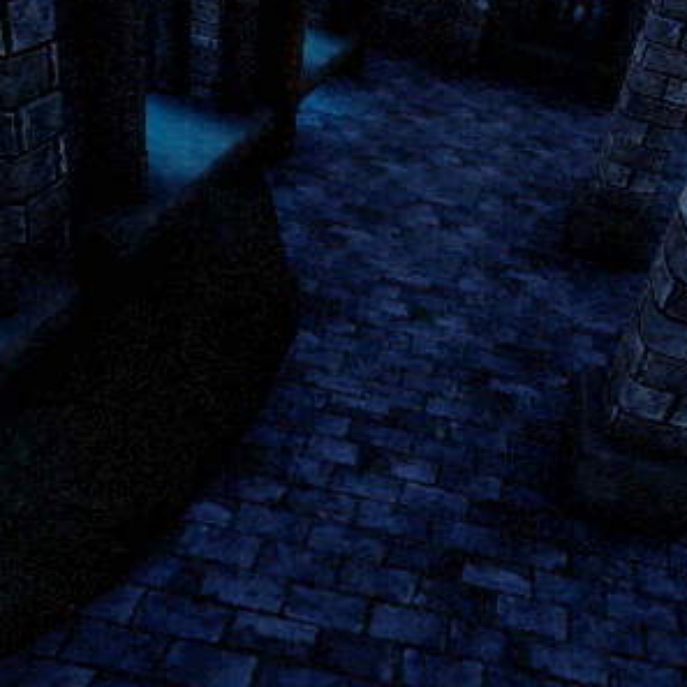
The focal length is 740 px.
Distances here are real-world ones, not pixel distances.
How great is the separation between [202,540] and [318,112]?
567 centimetres

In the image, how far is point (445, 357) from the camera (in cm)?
501

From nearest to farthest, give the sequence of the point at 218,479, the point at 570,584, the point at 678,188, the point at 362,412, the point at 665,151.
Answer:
the point at 570,584
the point at 218,479
the point at 362,412
the point at 665,151
the point at 678,188

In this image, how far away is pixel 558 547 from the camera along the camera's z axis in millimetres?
3829

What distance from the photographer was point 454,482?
4.13 metres

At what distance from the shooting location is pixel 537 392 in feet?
15.8

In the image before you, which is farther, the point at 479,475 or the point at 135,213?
the point at 135,213

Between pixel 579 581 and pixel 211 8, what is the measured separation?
4700mm

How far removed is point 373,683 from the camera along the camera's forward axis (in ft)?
10.6

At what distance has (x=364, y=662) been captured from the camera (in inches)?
129

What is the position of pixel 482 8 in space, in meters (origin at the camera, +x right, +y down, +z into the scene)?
(1.94, -4.66, 9.83)

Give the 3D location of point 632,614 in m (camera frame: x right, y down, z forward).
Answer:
(1.44, 1.34, 3.54)

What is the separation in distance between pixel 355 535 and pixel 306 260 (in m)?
2.55

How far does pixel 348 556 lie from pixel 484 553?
2.25 ft

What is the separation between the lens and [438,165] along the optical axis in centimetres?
755

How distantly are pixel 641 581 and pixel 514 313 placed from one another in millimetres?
2371

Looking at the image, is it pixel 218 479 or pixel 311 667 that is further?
pixel 218 479

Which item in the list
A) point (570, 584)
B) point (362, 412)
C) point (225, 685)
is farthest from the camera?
point (362, 412)

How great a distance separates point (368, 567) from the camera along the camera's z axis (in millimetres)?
3659

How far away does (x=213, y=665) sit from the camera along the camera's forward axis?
10.7 feet

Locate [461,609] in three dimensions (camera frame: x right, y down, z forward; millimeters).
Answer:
(579, 1241, 3509)

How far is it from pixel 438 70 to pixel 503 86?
3.09ft

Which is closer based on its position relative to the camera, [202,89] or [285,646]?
[285,646]
